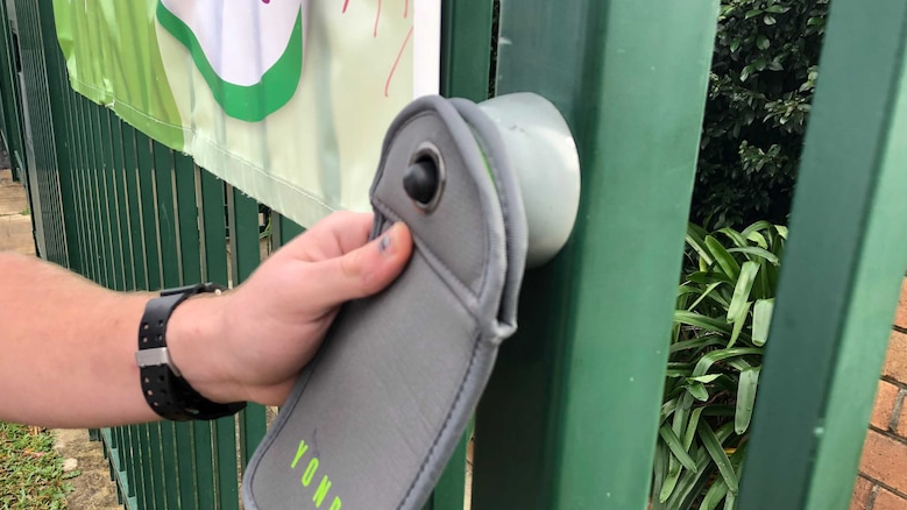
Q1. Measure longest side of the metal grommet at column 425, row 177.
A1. about 2.5 cm

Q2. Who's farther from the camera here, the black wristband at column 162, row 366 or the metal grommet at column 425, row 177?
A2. the black wristband

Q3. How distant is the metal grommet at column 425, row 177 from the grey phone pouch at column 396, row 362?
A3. about 7.4 cm

